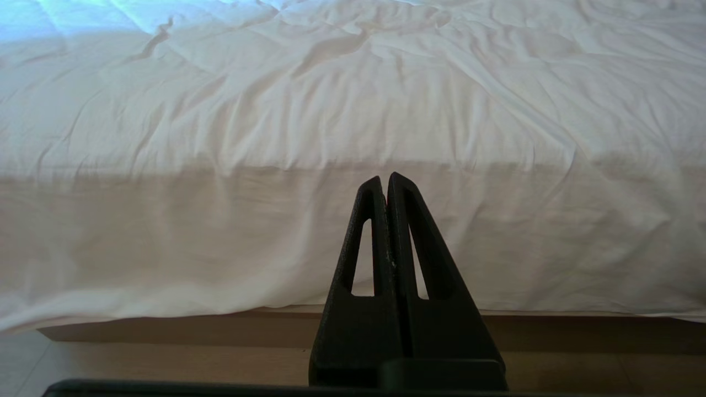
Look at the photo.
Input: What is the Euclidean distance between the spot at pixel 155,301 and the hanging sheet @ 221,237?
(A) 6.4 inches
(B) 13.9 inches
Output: A
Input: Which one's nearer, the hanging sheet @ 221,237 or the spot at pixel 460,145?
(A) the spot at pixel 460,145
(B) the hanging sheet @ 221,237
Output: A
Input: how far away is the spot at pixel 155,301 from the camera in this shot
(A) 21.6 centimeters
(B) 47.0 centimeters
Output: B
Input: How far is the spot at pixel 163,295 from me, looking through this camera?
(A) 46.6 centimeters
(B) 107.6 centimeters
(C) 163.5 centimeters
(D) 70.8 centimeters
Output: A
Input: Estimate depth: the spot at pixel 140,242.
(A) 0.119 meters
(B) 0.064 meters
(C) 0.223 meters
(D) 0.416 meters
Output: D
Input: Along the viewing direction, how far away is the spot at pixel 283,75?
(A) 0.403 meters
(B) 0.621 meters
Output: A
